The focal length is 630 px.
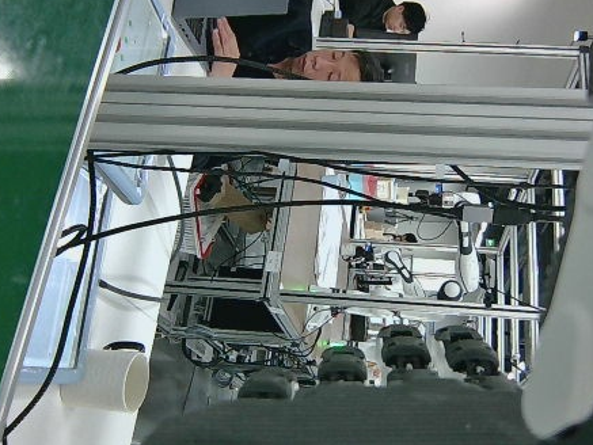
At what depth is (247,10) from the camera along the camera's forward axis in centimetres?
117.6

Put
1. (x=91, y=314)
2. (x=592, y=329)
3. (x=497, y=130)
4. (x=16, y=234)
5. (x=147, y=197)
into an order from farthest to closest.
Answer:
(x=147, y=197) > (x=91, y=314) > (x=497, y=130) > (x=16, y=234) > (x=592, y=329)

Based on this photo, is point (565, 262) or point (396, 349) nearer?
point (565, 262)

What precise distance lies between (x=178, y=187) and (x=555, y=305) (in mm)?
1143

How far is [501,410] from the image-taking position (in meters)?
0.109

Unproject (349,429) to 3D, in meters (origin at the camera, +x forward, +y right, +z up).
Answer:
(0.105, 0.009, -0.035)

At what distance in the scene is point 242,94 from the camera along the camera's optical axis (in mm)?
544

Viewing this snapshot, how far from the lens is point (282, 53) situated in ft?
5.549

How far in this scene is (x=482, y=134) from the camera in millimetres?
505

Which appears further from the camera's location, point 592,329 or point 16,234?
point 16,234

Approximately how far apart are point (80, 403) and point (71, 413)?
37 millimetres

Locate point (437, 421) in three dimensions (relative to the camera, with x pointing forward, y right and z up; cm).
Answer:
(10.6, 2.4, -3.4)

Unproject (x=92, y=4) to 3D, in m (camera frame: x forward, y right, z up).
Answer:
(0.391, -0.123, 0.132)

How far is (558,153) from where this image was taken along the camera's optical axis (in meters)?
0.489

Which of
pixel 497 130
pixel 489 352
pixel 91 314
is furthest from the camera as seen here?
pixel 91 314

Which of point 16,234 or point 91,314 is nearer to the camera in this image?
point 16,234

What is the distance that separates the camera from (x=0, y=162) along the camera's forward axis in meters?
0.315

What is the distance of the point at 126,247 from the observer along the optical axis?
1.058 meters

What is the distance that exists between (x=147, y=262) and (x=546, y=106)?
0.818 m

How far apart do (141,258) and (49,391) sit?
1.039 feet

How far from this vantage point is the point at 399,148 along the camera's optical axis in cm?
51.1

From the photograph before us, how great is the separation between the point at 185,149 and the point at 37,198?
8.59 inches

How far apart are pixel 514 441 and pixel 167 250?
118.8 cm
